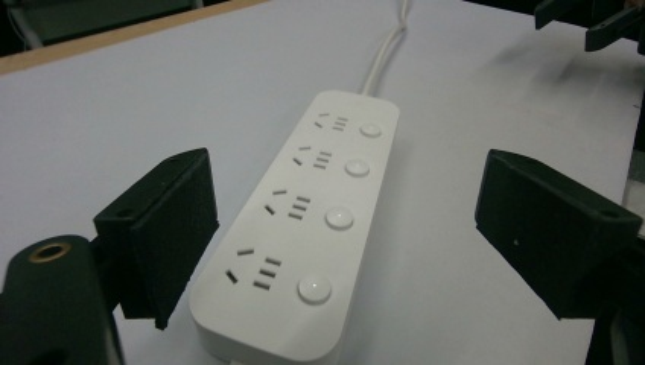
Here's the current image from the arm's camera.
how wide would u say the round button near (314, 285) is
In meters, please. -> 0.014 meters
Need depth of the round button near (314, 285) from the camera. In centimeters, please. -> 14.2 centimeters
